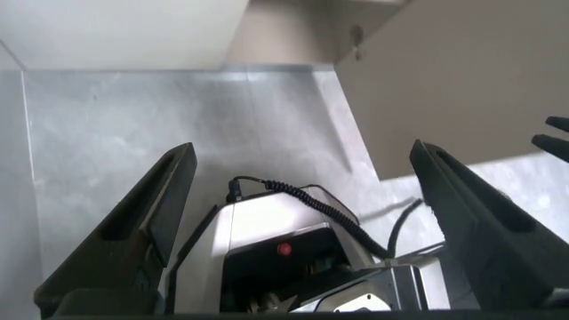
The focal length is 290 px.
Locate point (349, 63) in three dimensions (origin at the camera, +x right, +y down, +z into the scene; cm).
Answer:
(20.8, -30.2, 86.6)

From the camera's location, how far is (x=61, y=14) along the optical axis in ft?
1.497

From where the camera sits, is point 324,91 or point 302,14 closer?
point 302,14

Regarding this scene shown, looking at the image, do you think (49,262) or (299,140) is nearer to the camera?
(49,262)

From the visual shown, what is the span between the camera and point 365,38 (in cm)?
79.0

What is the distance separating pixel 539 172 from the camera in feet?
4.857

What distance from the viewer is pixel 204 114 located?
83.0 cm

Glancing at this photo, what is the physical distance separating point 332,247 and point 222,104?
509 mm

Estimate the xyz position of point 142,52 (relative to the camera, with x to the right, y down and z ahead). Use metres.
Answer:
(-0.291, -0.234, 0.608)

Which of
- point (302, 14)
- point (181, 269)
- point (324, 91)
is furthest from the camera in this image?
point (324, 91)

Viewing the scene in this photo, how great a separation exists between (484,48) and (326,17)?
0.502 meters

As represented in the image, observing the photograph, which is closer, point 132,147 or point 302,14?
point 132,147

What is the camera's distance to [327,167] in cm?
97.7

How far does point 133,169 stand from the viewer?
731mm

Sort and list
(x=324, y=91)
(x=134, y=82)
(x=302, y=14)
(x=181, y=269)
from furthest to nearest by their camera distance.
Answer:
(x=324, y=91) → (x=302, y=14) → (x=134, y=82) → (x=181, y=269)

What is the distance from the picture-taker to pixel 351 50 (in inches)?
33.28

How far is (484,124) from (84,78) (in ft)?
3.034

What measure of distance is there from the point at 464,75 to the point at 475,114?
0.085 m

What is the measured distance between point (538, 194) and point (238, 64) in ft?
5.410

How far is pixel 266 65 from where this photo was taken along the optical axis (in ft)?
2.642

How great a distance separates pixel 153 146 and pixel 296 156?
16.69 inches

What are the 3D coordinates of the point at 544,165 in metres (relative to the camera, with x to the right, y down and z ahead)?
(1.411, 0.011, 1.511)

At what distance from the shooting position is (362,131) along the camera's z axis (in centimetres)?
89.7
